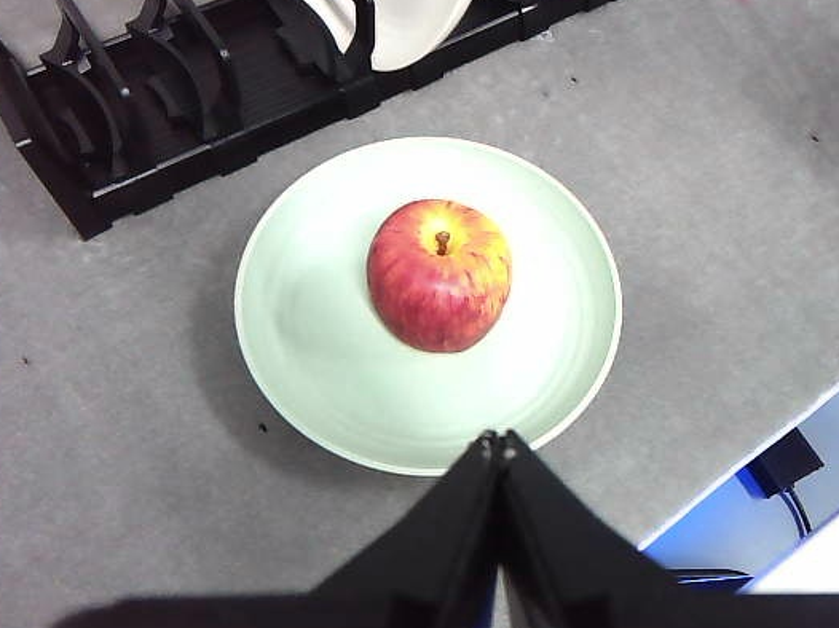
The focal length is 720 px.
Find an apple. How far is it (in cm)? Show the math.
Pixel: (441, 274)
Endpoints: (439, 200), (439, 351)
Span in pixels = 351 - 200 = 151 px
Real span: about 7.5 cm
Depth = focal length * real span / span in pixels = 720 * 7.5 / 151 = 35.8 cm
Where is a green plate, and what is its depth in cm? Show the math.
Pixel: (313, 325)
Endpoints: (243, 354), (610, 252)
Span in pixels = sqrt((610 - 243)^2 + (354 - 252)^2) = 381 px
Real span: about 19.7 cm
Depth = focal length * real span / span in pixels = 720 * 19.7 / 381 = 37.2 cm
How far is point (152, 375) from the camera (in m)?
0.370
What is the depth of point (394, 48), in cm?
43.5
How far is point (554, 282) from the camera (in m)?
0.403
